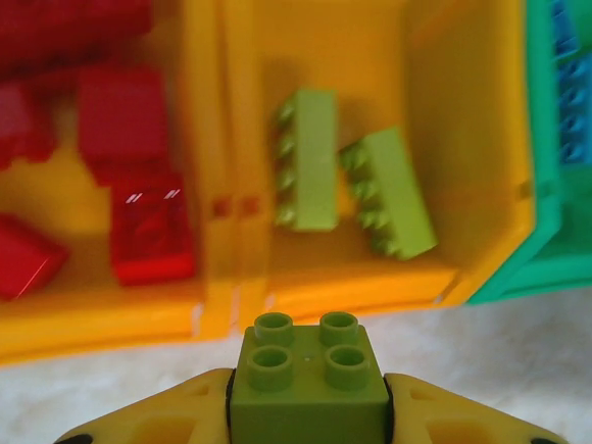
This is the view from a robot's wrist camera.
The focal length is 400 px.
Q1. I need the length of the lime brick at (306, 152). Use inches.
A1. 2.5 inches.

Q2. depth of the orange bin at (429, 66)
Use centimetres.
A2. 20.6 centimetres.

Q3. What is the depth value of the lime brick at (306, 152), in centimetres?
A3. 18.2 centimetres.

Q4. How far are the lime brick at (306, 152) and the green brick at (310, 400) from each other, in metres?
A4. 0.127 metres.

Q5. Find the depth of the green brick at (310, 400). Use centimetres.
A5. 7.8 centimetres.

